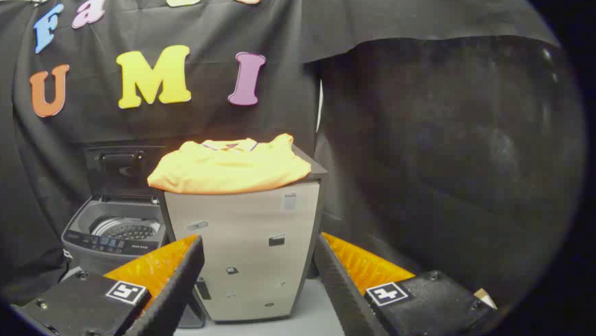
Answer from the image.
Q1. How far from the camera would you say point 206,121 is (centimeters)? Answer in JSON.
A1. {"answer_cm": 94.8}

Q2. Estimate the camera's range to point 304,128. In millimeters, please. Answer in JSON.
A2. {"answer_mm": 1082}

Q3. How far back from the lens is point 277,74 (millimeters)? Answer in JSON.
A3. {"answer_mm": 969}

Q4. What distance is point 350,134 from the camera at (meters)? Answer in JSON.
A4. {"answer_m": 0.869}

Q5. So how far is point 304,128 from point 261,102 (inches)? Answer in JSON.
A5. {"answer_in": 10.2}

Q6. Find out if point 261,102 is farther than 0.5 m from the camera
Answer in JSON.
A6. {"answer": true}

